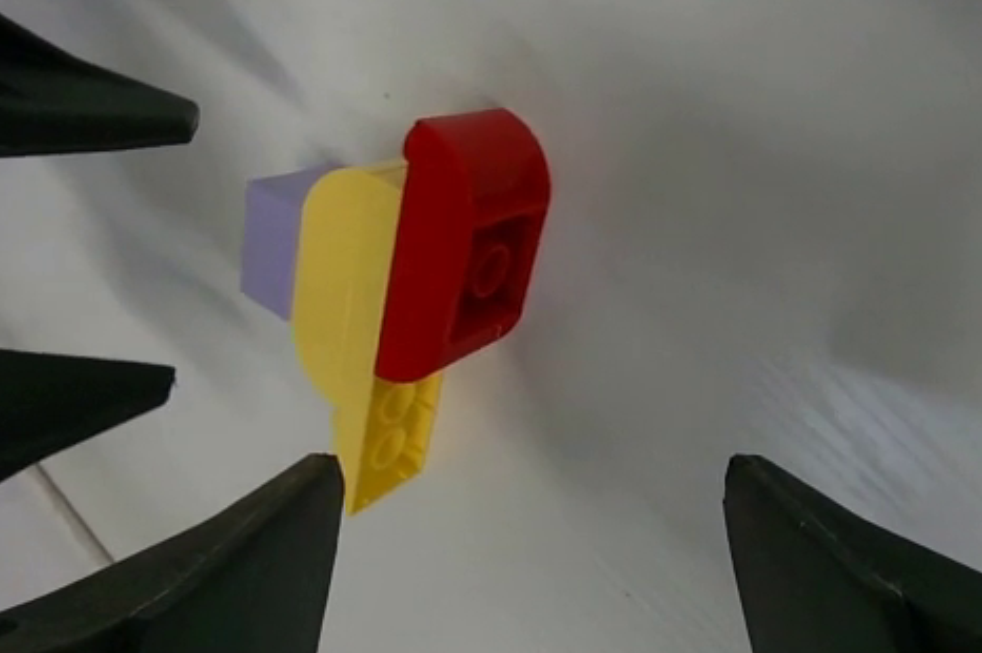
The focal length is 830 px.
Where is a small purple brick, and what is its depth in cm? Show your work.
Position in the image: (275, 196)
Endpoints: (253, 300), (293, 174)
Apparent size = sqrt((293 - 253)^2 + (300 - 174)^2) = 132 px
Physical size ≈ 3.5 cm
Depth = focal length * physical size / apparent size = 830 * 3.5 / 132 = 22.0 cm
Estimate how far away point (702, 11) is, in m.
0.162
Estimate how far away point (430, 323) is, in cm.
18.5
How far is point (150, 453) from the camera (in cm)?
33.0
